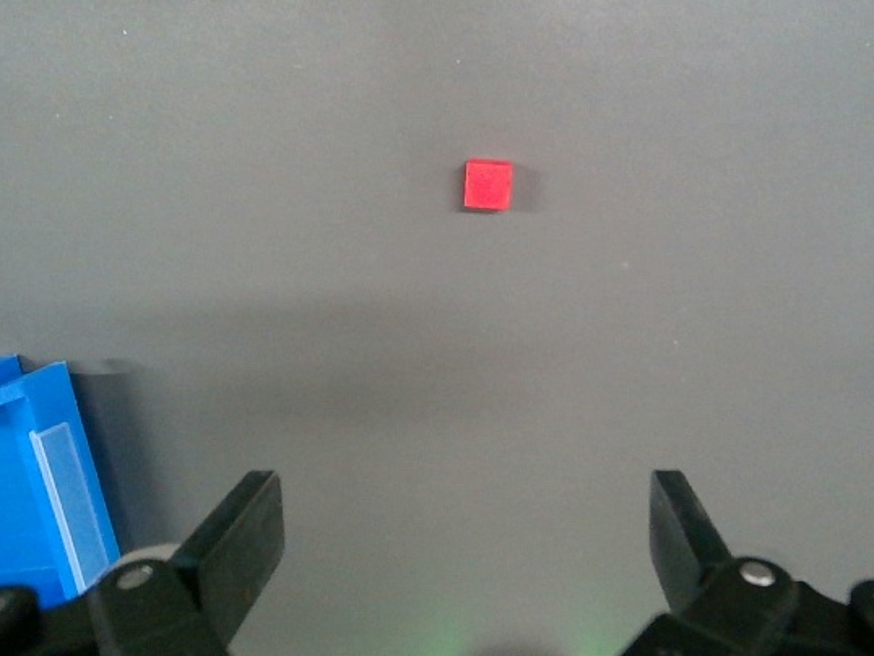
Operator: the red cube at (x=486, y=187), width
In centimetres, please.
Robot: 4.0 centimetres.
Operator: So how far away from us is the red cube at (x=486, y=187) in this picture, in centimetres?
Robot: 51.8 centimetres.
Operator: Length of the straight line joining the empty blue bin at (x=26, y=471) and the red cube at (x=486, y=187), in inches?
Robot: 19.4 inches.
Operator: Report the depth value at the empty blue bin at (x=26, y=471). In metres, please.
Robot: 0.569 metres.
